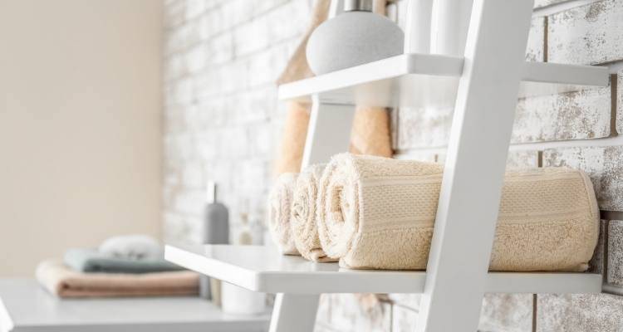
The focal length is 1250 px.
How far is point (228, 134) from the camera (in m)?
2.835
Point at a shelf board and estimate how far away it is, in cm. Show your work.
Location: (347, 281)
Endpoints: (164, 255), (600, 291)
Apparent span = √((600 - 164)² + (291 - 255)²) = 437 px
Actual span ≈ 49.8 cm
Depth = focal length × actual span / apparent span = 1250 × 49.8 / 437 = 142.4 cm
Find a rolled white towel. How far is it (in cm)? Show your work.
Location: (408, 211)
Endpoints: (321, 208), (597, 223)
Apparent span = √((597 - 321)² + (223 - 208)²) = 276 px
Actual span ≈ 32.0 cm
Depth = focal length × actual span / apparent span = 1250 × 32.0 / 276 = 144.9 cm
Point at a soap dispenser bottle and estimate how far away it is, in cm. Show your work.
Location: (213, 237)
Endpoints: (213, 300), (214, 183)
Apparent span = √((214 - 213)² + (300 - 183)²) = 117 px
Actual span ≈ 23.4 cm
Depth = focal length × actual span / apparent span = 1250 × 23.4 / 117 = 250.0 cm
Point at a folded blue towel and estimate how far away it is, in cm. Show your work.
Location: (113, 263)
Endpoints: (64, 259), (183, 269)
Apparent span = √((183 - 64)² + (269 - 259)²) = 119 px
Actual span ≈ 24.5 cm
Depth = focal length × actual span / apparent span = 1250 × 24.5 / 119 = 257.4 cm
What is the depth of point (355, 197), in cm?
140.0
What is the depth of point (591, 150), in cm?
151.7
